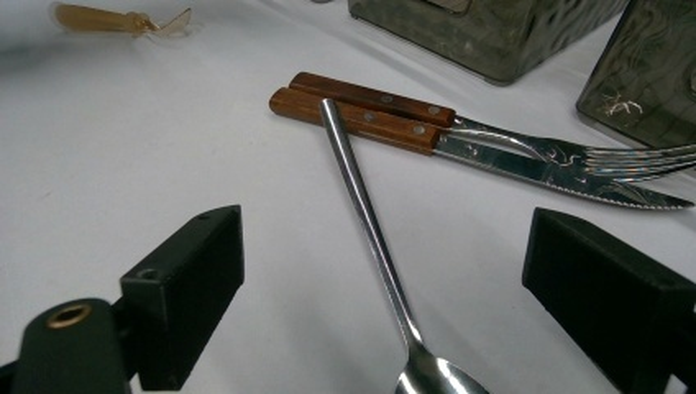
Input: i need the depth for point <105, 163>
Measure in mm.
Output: 196 millimeters
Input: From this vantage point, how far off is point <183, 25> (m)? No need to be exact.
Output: 0.30 meters
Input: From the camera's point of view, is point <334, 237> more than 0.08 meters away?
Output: yes
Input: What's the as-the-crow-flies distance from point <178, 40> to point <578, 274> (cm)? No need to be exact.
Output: 31 centimeters
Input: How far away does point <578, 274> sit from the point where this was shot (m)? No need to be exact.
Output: 0.07 meters
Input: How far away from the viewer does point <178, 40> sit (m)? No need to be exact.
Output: 0.28 meters
